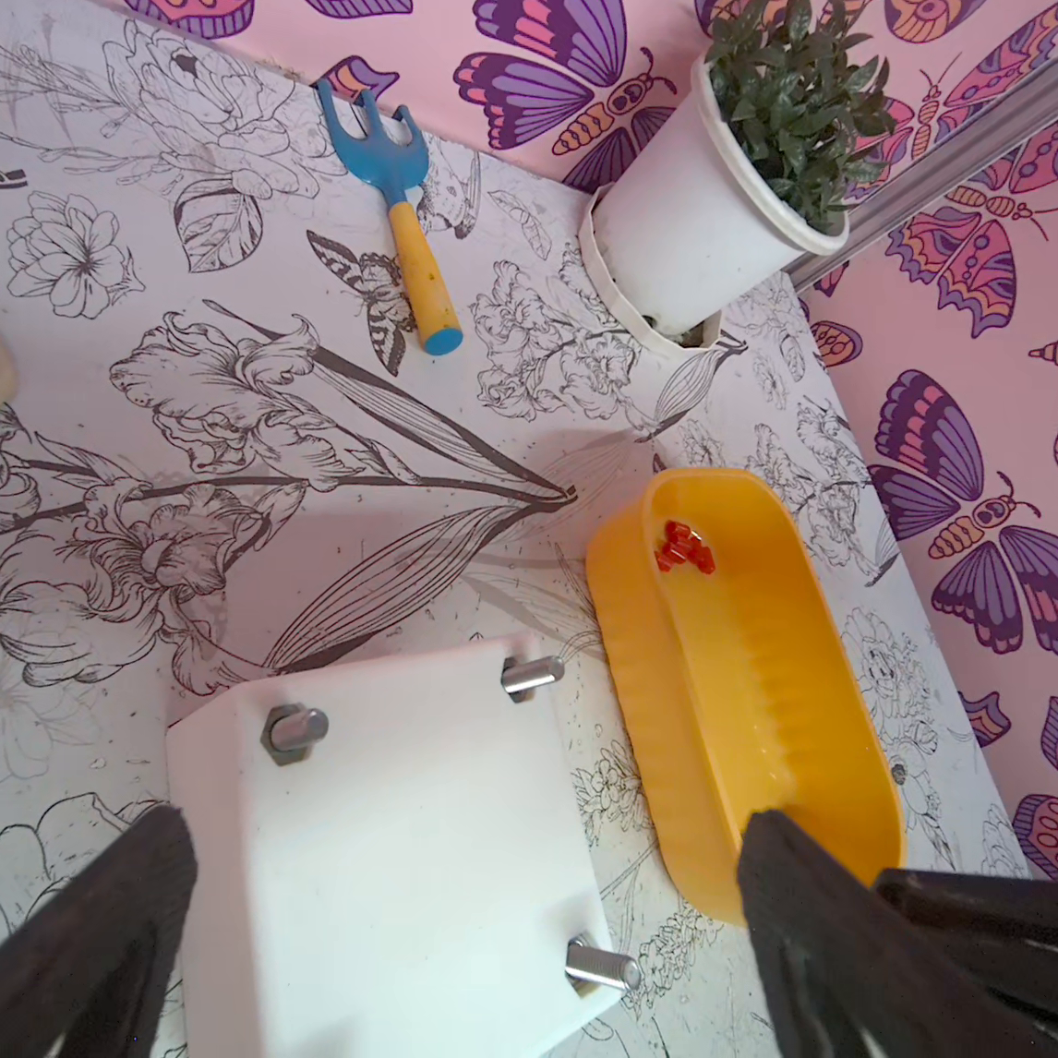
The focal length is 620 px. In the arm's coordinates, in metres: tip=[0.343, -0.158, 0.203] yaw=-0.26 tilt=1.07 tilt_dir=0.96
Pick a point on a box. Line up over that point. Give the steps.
Box: pixel (381, 862)
Spot straight below the gripper: (295, 849)
Offset right in the image: about 0.024 m
Offset up in the image: about -0.003 m
Image right, in the arm's axes = (cos(yaw), sin(yaw)) = (cos(-0.26), sin(-0.26)) = (0.966, -0.257)
Image up, in the arm's axes = (-sin(yaw), cos(yaw)) = (0.257, 0.966)
Move = offset right * image right + offset up * image up = 0.024 * (0.966, -0.257) + (-0.003) * (0.257, 0.966) = (0.022, -0.009) m
Goal = tip + move = (0.343, -0.158) + (0.022, -0.009) = (0.365, -0.167) m
Length of the move = sqrt(0.022^2 + (-0.009)^2) = 0.024 m
Already lined up (within 0.02 m)? 0.024 >= 0.02, so no
